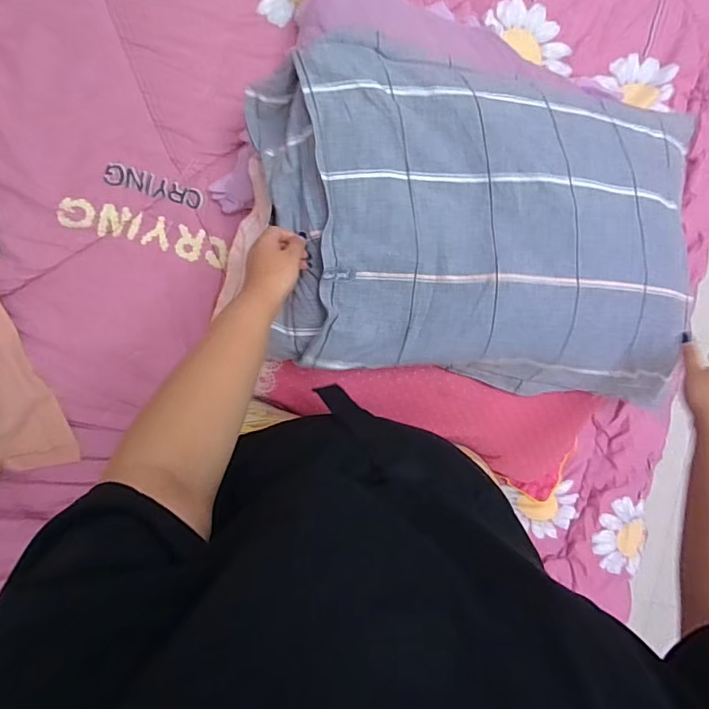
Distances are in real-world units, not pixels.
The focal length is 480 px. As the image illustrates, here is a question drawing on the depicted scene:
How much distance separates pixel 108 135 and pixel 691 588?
2.963 ft

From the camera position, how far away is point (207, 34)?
737mm

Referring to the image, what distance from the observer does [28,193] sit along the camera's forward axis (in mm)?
716

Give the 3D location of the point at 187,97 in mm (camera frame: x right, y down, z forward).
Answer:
(-257, -399, 743)

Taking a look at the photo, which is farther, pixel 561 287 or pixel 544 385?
pixel 544 385

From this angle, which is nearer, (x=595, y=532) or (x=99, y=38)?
(x=99, y=38)

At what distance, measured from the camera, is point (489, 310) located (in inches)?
21.74

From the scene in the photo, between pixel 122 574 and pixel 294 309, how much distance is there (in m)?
0.379

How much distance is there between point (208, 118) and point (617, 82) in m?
0.689

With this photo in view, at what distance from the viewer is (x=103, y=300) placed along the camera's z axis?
29.58 inches

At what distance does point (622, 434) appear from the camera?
0.823m

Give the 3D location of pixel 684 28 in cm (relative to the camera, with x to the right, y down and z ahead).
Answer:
(58.4, -57.7, 81.0)

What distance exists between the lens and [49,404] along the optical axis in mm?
760

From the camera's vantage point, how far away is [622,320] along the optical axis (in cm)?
58.2

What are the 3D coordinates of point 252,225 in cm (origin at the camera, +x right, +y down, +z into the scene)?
(-14.1, -18.0, 67.2)

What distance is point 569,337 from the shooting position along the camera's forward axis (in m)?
0.571

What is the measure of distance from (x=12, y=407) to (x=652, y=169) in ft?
3.101

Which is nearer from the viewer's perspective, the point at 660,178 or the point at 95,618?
the point at 95,618

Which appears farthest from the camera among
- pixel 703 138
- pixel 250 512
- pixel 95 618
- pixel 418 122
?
pixel 703 138

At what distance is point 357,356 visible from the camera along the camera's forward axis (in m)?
0.580

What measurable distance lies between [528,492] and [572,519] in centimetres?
9.2

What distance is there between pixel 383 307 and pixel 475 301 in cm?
10.9

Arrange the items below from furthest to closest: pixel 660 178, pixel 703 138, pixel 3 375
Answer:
pixel 703 138 > pixel 3 375 > pixel 660 178
